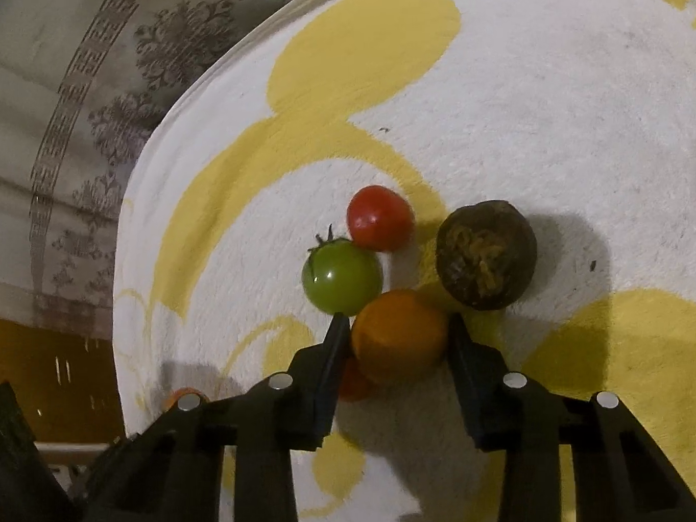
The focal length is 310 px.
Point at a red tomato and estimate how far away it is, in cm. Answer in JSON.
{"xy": [379, 216], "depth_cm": 12.5}
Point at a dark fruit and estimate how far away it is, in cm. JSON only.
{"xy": [484, 244], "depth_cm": 10.3}
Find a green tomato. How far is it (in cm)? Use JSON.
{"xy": [342, 276], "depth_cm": 12.2}
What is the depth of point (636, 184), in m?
0.10
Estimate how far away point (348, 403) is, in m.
0.14
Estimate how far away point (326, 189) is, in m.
0.16
